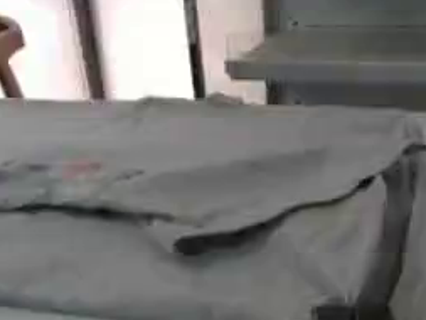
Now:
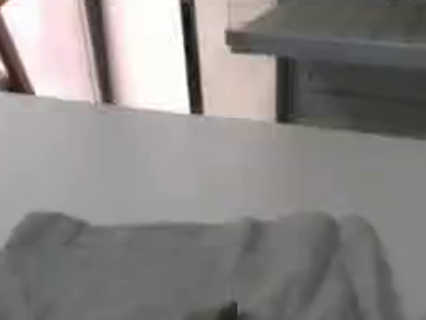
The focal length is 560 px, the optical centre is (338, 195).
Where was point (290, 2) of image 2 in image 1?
[275, 37]
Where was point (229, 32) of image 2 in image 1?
[229, 62]
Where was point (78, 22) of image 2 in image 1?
[75, 71]
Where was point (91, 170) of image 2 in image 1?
[167, 138]
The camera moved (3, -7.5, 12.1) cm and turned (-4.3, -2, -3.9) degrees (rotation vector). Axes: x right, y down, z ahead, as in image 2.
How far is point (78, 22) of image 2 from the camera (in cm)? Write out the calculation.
In image 1: (75, 71)
Lens distortion: small
Without the rotation = (75, 71) rotated by (4.3, 2, 3.9) degrees = (104, 11)
Shift in x = 104 - 78 = 26 px
Pixels from centre = 104 - 338 = -234 px
Depth = (focal length × move right - pixels from centre × move ahead) / shift = (560 × 3 - (-234) × 12.1) / 26 = (1680 - (-2831.4)) / 26 = 4511.4 / 26 = 173.5 cm
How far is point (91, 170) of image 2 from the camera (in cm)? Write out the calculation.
In image 1: (167, 138)
Lens distortion: small
Without the rotation = (167, 138) rotated by (4.3, 2, 3.9) degrees = (192, 85)
Shift in x = 192 - 91 = 101 px
Pixels from centre = 192 - 338 = -146 px
Depth = (focal length × move right - pixels from centre × move ahead) / shift = (560 × 3 - (-146) × 12.1) / 101 = (1680 - (-1766.6)) / 101 = 3446.6 / 101 = 34.1 cm
